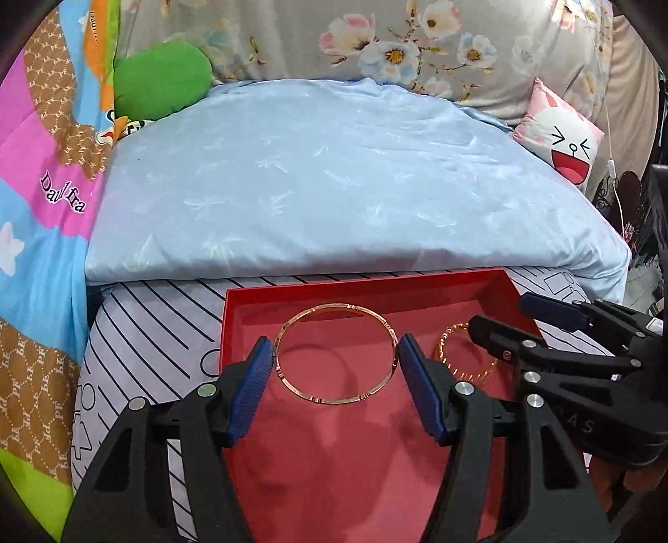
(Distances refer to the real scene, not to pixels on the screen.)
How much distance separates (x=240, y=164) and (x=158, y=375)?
267 mm

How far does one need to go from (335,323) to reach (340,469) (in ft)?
0.38

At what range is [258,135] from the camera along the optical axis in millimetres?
373

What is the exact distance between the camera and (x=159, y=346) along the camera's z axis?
6.97 inches

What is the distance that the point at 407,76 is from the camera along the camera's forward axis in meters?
0.71

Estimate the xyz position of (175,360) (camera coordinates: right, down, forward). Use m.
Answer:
(-0.130, 0.073, 0.173)

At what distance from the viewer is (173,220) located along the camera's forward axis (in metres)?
0.22

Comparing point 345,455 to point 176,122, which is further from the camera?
point 176,122

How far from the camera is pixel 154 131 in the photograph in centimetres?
41.1

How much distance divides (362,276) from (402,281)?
5.3cm

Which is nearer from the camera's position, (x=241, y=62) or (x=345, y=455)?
(x=345, y=455)

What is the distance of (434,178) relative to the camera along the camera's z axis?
1.079 feet

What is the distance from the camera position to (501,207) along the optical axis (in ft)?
1.02

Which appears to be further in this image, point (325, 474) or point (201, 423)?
point (325, 474)

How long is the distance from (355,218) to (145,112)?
67.2 centimetres

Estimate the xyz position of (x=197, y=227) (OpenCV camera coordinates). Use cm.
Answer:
(-13.0, -4.2, 21.8)

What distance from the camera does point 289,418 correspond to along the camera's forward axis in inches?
6.15

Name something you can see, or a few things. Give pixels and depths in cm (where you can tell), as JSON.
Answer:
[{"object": "ribbed gold bracelet", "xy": [449, 334]}, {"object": "folded light-blue quilt", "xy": [334, 180], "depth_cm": 29.4}, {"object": "pink cartoon pillow", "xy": [560, 134]}, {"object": "green plush", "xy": [163, 79]}, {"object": "red tray", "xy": [359, 284], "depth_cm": 18.2}, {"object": "colourful blanket", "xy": [38, 209]}]
